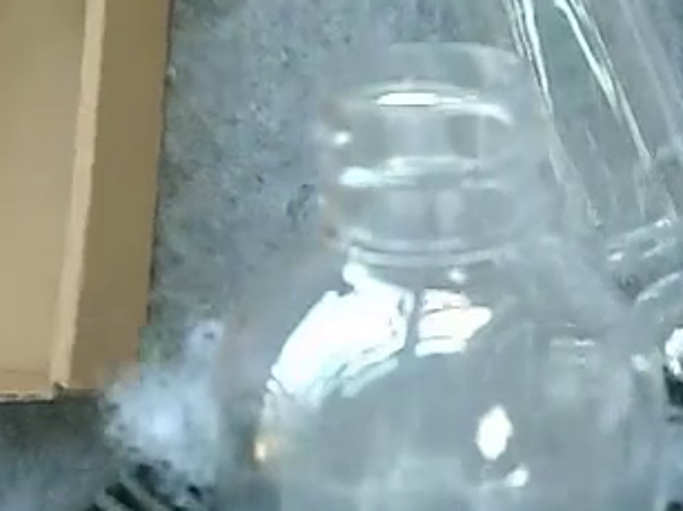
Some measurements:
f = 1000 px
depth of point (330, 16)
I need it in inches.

Roughly 10.6 in.

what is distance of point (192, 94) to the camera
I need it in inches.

It's about 11.0 in away.

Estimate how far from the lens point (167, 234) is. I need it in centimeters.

It's 27.4 cm away.

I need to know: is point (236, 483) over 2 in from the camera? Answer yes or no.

yes

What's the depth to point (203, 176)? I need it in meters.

It's roughly 0.274 m from the lens.

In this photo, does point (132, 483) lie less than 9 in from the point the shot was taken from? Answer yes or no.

yes

